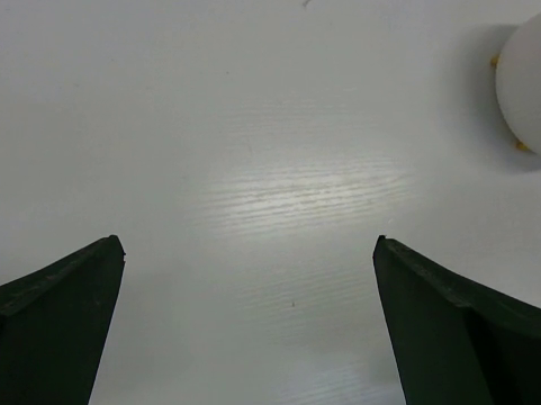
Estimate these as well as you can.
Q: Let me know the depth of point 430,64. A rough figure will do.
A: 41 cm.
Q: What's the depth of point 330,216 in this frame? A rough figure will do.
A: Roughly 37 cm.
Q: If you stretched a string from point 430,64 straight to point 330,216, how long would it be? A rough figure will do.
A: My estimate is 18 cm.
